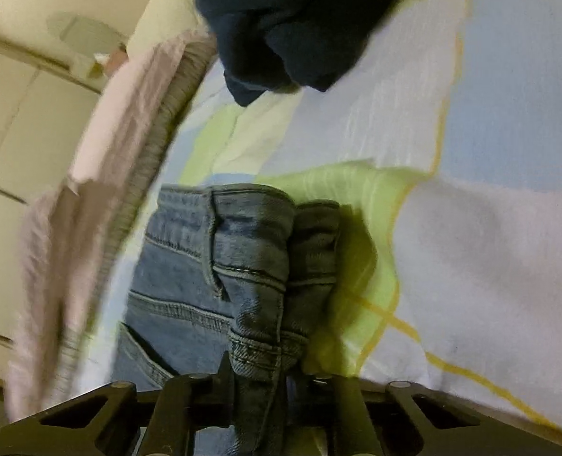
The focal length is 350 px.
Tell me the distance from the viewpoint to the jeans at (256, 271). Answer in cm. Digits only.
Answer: 11.8
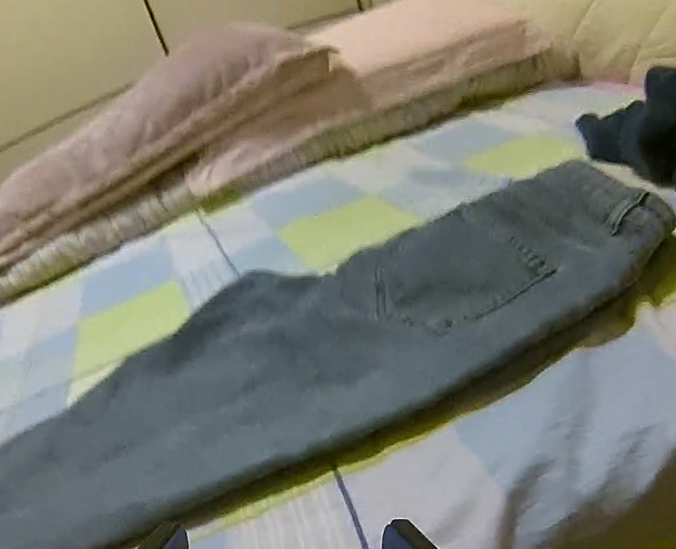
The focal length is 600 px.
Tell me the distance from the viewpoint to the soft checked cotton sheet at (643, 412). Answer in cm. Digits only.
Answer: 30.2
